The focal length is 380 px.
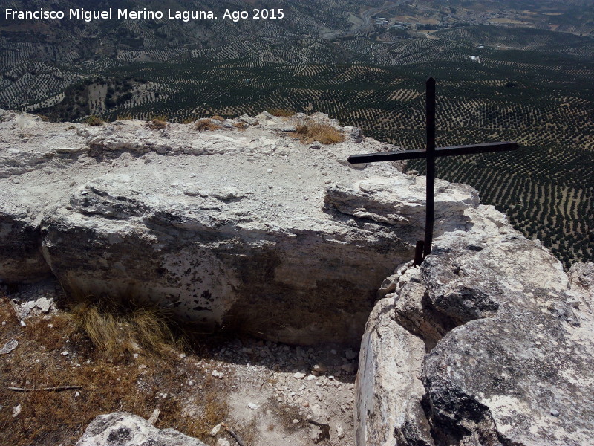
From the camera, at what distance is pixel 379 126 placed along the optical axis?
47.8m

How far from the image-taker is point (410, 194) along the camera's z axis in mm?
5668

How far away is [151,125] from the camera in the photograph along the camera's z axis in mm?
8711

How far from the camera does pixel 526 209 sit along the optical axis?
2792 cm

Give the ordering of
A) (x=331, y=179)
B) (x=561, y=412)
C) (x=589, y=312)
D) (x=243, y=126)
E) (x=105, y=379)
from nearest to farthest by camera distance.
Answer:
(x=561, y=412), (x=589, y=312), (x=105, y=379), (x=331, y=179), (x=243, y=126)

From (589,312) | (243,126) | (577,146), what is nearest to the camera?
(589,312)

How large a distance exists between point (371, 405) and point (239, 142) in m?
5.73

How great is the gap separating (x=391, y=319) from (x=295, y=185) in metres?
3.00

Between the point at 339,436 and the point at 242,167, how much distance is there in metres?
4.55

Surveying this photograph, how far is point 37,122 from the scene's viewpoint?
926 cm

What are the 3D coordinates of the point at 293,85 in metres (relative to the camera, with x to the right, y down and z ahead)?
(-0.55, -22.59, 63.06)

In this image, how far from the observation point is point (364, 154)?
4410mm

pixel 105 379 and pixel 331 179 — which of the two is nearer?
pixel 105 379

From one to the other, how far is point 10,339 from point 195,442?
11.9 ft

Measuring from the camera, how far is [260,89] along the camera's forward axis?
6022 centimetres

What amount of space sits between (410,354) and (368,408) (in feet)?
2.25

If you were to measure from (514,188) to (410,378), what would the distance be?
108ft

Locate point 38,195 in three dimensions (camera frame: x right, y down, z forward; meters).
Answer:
(-4.40, -0.46, 6.56)

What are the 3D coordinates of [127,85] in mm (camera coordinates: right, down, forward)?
(-29649, -23940, 67188)

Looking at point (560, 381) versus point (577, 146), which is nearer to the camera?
point (560, 381)

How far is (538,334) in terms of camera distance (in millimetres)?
3107

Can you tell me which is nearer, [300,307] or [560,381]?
[560,381]

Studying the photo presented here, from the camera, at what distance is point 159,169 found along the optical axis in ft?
22.6
